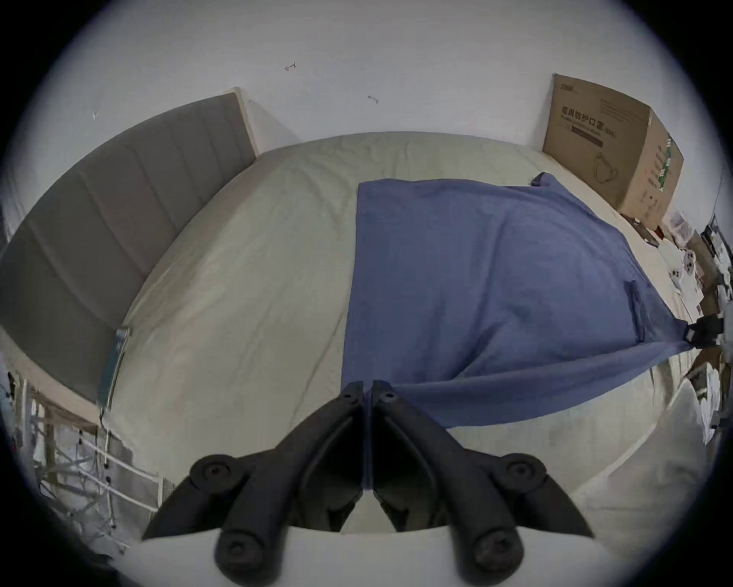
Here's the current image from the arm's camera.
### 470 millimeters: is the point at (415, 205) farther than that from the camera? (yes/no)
no

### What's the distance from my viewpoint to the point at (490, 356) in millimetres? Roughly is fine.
Depth: 169 millimeters.

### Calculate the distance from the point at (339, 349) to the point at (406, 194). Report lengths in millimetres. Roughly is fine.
The distance is about 300 millimeters.

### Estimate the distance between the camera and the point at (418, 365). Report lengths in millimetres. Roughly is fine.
Somewhere near 176 millimeters.

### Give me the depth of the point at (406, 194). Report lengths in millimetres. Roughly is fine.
Roughly 364 millimeters.

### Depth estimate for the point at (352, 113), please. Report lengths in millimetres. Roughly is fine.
The depth is 738 millimeters.

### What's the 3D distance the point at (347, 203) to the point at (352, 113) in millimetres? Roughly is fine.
Approximately 725 millimeters.

